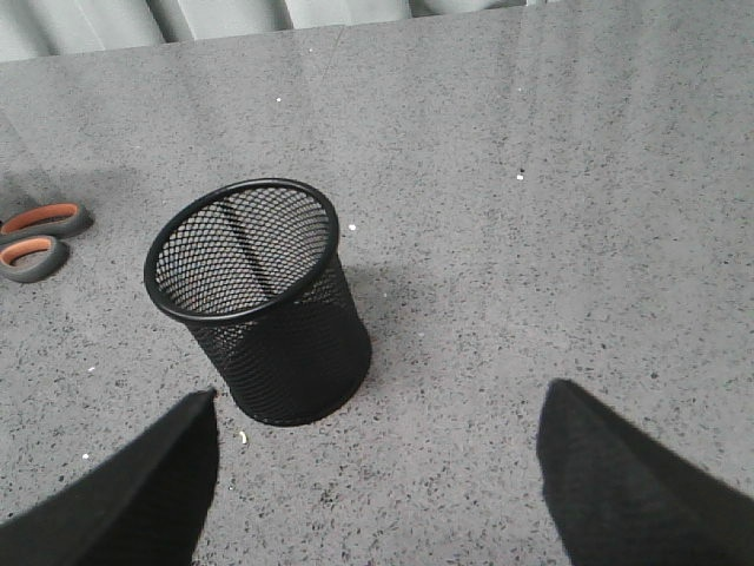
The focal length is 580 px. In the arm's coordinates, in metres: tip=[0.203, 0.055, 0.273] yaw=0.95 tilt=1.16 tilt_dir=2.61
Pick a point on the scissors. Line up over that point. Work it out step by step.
Scissors: at (32, 230)
Where the gripper would land: below the image
Gap right in the image: about -0.294 m
Gap up in the image: about 0.282 m
Image right, in the arm's axes = (cos(yaw), sin(yaw)) = (cos(0.95), sin(0.95)) = (0.582, 0.813)
Image up, in the arm's axes = (-sin(yaw), cos(yaw)) = (-0.813, 0.582)
Move = gap right * image right + gap up * image up = -0.294 * (0.582, 0.813) + 0.282 * (-0.813, 0.582) = (-0.400, -0.075) m
New position = tip + move = (0.203, 0.055) + (-0.400, -0.075) = (-0.197, -0.020) m
Distance to move = sqrt((-0.400)^2 + (-0.075)^2) = 0.407 m
Lined up to begin with (within 0.02 m)? 0.407 >= 0.02, so no
